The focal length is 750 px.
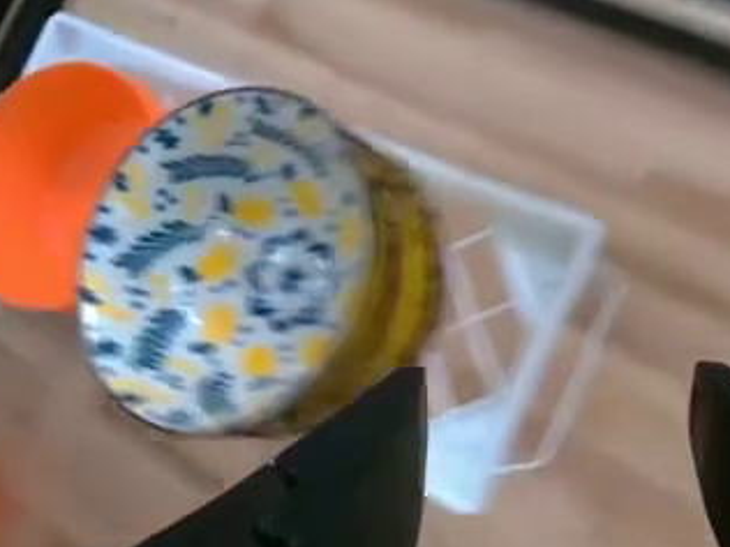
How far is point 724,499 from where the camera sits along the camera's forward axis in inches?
3.44

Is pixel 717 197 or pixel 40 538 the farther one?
pixel 40 538

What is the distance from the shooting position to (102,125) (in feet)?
1.35

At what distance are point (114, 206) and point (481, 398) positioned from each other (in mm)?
270

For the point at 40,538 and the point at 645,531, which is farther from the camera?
the point at 40,538

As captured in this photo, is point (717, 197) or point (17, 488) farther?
point (17, 488)

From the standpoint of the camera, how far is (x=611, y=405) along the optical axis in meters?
0.44

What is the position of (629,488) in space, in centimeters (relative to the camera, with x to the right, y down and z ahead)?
(15.8, 12.9, 43.0)

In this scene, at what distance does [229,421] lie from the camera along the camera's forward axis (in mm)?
257

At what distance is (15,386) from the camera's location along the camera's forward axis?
65.4 cm

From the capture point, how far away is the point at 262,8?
60.4 cm

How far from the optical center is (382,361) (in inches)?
10.00

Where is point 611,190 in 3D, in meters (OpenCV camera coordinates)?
(0.157, -0.053, 0.461)

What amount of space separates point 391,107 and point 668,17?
19.9 cm

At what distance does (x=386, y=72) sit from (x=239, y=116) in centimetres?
29.0

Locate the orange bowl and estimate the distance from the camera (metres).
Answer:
(35, 174), 0.416 metres

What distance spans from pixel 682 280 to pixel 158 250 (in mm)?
303

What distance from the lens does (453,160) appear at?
20.23 inches
